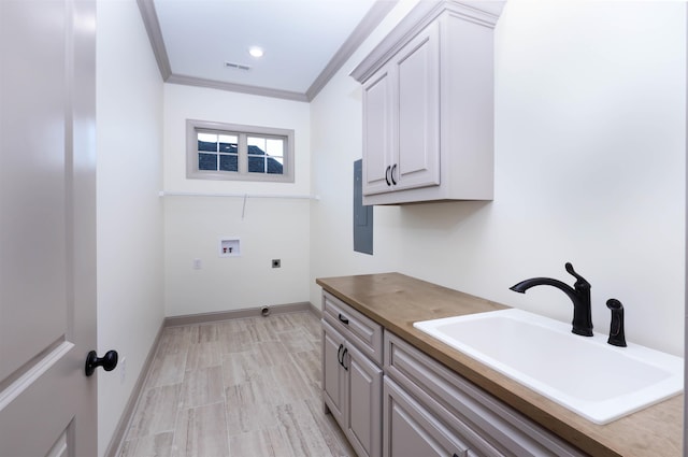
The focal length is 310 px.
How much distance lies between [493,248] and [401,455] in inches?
38.7

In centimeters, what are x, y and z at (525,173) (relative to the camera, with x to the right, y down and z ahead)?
(80, -24, 138)

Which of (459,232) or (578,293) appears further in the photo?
(459,232)

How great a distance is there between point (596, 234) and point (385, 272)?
4.74ft

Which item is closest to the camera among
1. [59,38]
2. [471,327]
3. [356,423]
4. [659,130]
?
[59,38]

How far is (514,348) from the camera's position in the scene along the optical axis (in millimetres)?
1213

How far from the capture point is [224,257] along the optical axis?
12.6 feet

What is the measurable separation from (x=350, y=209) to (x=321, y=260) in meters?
1.00

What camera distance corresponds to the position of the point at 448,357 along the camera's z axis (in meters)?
0.91

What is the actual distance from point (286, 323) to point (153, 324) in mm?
1409

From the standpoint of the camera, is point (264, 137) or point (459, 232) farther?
point (264, 137)

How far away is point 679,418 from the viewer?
64 cm

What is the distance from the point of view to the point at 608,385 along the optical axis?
927 mm

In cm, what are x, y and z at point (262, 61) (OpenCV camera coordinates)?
(-84, -173, 323)

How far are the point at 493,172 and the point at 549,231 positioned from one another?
387 mm

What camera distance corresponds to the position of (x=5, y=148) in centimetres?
47

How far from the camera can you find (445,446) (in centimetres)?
95

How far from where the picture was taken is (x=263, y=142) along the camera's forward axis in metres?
4.10

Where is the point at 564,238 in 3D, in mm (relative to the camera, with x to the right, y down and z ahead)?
(870, 38, 1227)

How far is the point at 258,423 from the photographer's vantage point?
6.45 feet

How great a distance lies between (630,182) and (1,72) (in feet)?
5.10

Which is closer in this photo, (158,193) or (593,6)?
(593,6)

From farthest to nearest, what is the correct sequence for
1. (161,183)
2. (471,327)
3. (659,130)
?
(161,183)
(471,327)
(659,130)
